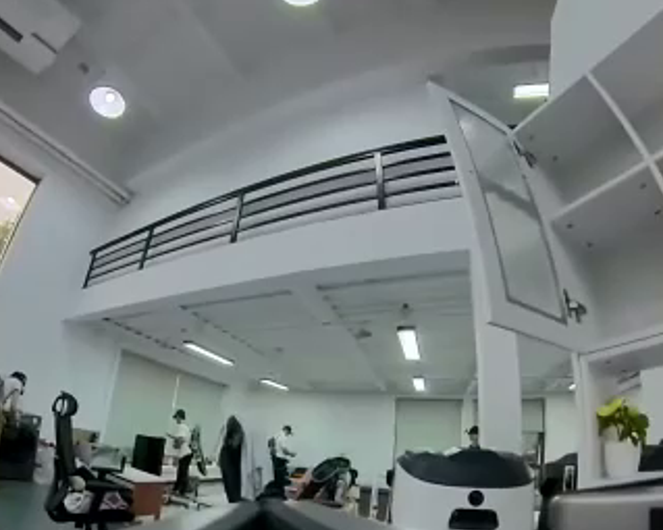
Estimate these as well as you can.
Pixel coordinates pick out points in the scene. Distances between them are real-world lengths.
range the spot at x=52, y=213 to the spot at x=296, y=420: 5.52m.
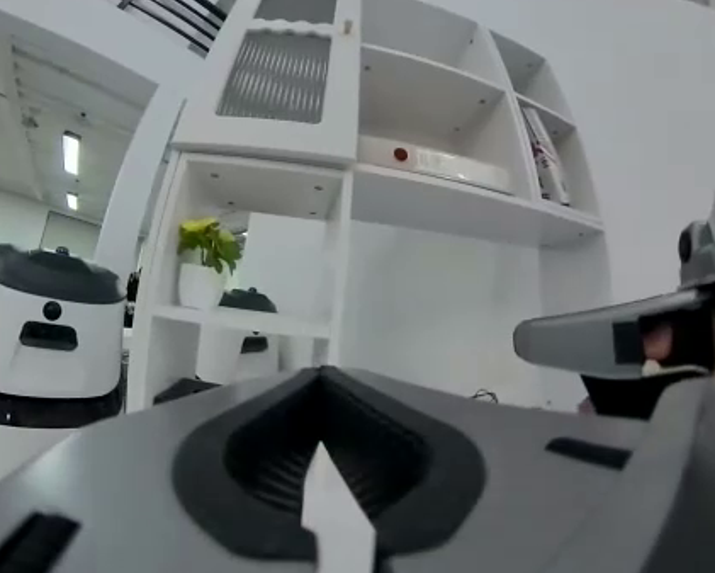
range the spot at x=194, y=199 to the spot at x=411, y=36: 0.83m.
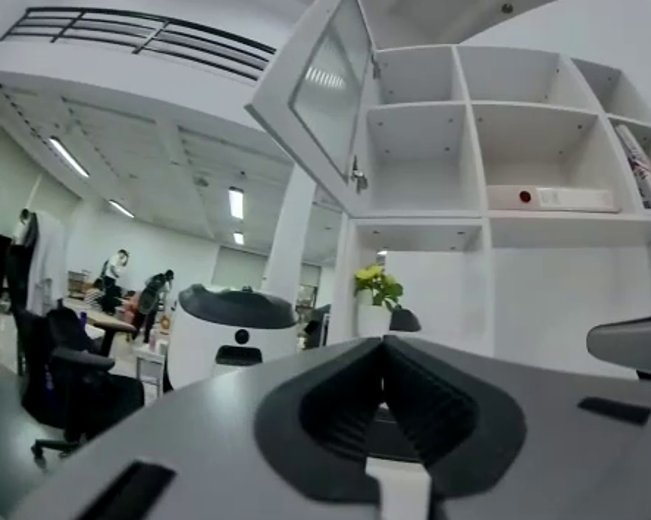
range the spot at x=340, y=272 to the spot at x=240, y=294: 0.58m.
